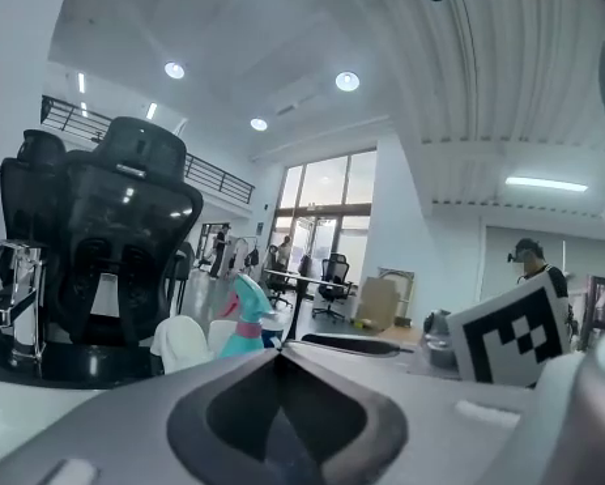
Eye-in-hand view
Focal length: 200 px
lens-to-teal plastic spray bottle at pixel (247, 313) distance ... 0.22 m
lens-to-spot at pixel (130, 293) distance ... 0.55 m
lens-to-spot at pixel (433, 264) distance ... 3.53 m
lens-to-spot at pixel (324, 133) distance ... 4.86 m
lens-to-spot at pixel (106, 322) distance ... 0.45 m
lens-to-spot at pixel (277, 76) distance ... 3.92 m
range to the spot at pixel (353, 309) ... 3.91 m
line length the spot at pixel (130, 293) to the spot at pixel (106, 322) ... 0.14 m
